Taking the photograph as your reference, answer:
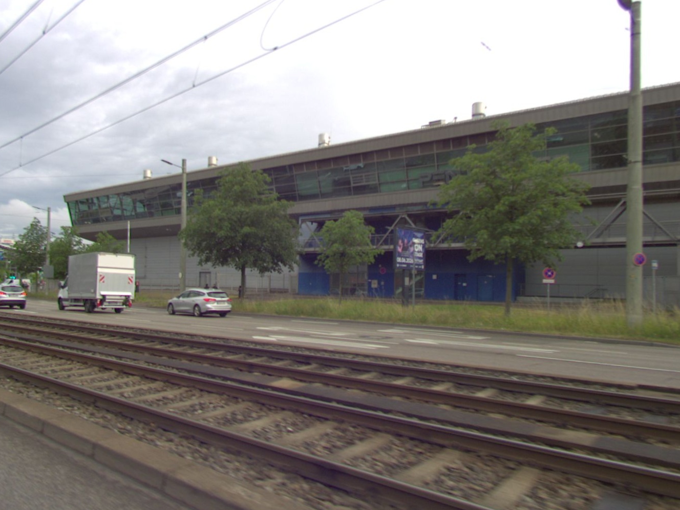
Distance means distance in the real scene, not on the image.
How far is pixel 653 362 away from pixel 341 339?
297 inches

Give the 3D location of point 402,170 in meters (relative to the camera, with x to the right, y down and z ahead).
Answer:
(5.71, -7.68, 49.23)

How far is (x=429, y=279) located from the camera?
159 ft

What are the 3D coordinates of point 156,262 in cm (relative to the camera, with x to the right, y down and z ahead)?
(-2799, 112, 7540)

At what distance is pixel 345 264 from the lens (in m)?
29.5

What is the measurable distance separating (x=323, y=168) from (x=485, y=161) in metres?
31.4

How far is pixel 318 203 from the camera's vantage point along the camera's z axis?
54.6 meters

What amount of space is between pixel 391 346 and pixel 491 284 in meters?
34.3

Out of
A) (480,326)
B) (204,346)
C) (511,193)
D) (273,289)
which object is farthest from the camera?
(273,289)

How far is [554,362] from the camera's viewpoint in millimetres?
10888

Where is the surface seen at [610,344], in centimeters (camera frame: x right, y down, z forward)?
(843, 275, 1712)

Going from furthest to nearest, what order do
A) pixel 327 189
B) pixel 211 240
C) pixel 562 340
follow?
pixel 327 189 > pixel 211 240 > pixel 562 340

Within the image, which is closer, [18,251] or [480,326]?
[480,326]

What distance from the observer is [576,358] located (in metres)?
12.0

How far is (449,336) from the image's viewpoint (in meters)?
18.4

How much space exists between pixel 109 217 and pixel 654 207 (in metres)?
68.0

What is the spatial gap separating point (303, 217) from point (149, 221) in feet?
87.7

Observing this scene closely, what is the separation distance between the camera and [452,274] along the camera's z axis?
47.3 m

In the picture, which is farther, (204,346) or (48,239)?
(48,239)

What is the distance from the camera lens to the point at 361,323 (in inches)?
954

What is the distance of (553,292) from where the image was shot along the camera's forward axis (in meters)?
46.1

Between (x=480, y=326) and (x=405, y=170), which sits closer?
(x=480, y=326)

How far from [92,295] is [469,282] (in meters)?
31.8
